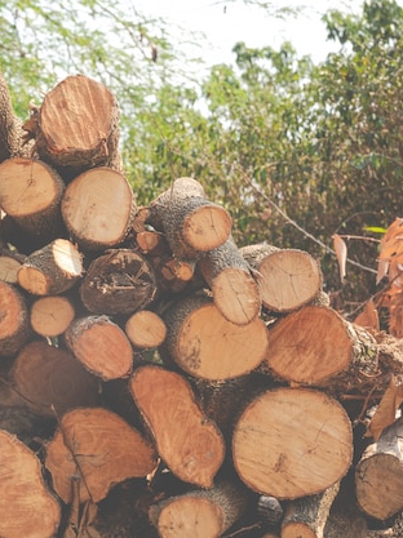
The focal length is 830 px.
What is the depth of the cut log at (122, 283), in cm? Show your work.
Edge pixels: (79, 287), (156, 287)
True size ≈ 22.1 cm
Size in the image = 156 - 79 = 77 px
Depth = focal length × true size / size in the image = 830 × 22.1 / 77 = 238.2 cm
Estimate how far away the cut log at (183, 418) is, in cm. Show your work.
Edge pixels: (136, 368), (211, 486)
True size ≈ 40.7 cm
Size in the image = √((211 - 136)² + (486 - 368)²) = 140 px
Depth = focal length × true size / size in the image = 830 × 40.7 / 140 = 241.3 cm
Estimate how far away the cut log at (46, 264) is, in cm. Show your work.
Edge pixels: (22, 288), (81, 254)
True size ≈ 19.7 cm
Size in the image = √((81 - 22)² + (288 - 254)²) = 68 px
Depth = focal length × true size / size in the image = 830 × 19.7 / 68 = 240.5 cm
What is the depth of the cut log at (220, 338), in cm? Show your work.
Edge pixels: (165, 341), (268, 341)
True size ≈ 29.2 cm
Size in the image = 268 - 165 = 103 px
Depth = focal length × true size / size in the image = 830 × 29.2 / 103 = 235.3 cm
